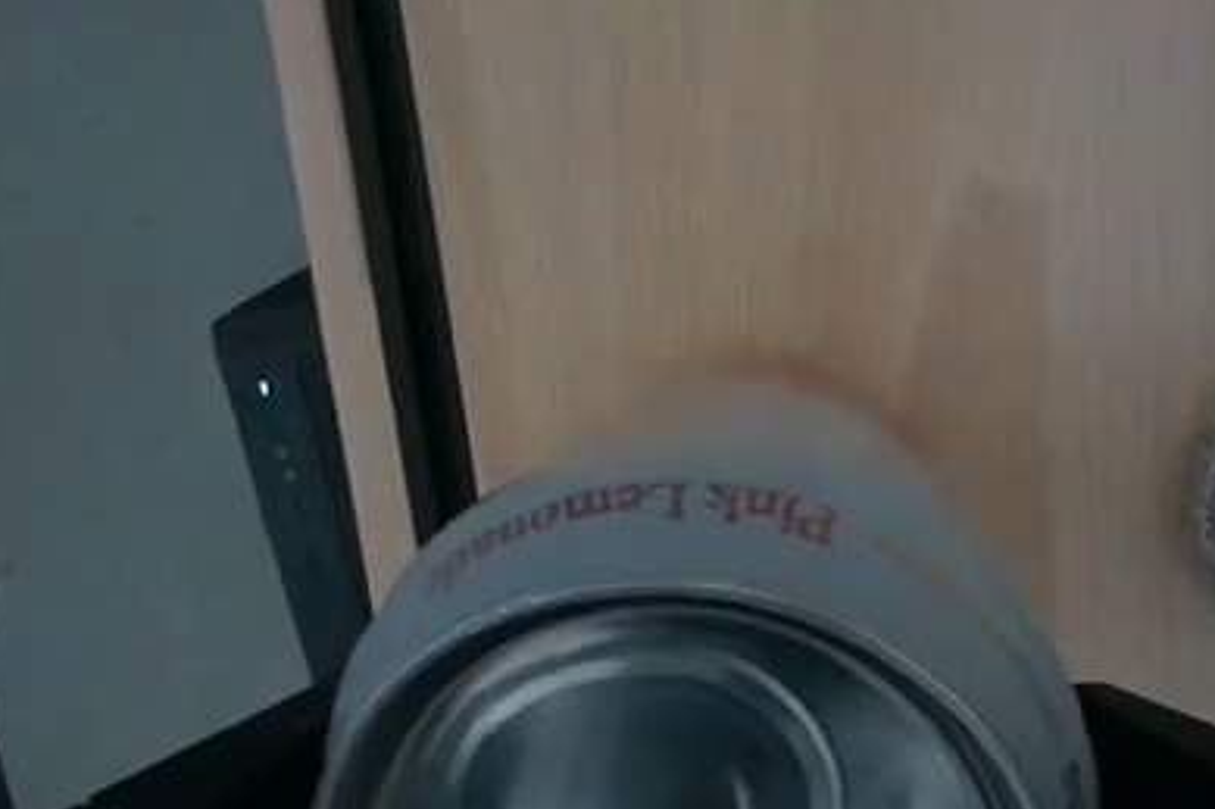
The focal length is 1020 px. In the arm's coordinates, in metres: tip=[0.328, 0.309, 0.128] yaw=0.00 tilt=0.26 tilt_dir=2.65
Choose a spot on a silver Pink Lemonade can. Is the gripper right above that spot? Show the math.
Silver Pink Lemonade can: pixel (694, 798)
Where the gripper would land: (731, 732)
Gap right in the picture ≈ 0.002 m
Gap up in the picture ≈ 0.008 m (measured in the arm's xy plane; from this camera angle, the point appears below the landing spot)
Picture right, in the arm's axes = (cos(yaw), sin(yaw)) = (cos(0.00), sin(0.00)) = (1.000, 0.000)
Picture up, in the arm's axes = (-sin(yaw), cos(yaw)) = (0.000, 1.000)
Move = gap right × picture right + gap up × picture up = 0.002 × (1.000, 0.000) + 0.008 × (0.000, 1.000) = (0.002, 0.008) m
Goal = tip + move = (0.328, 0.309) + (0.002, 0.008) = (0.330, 0.317) m
Distance to move = √(0.002² + 0.008²) = 0.008 m
Lined up (within 0.02 m)? 0.008 < 0.02, so yes
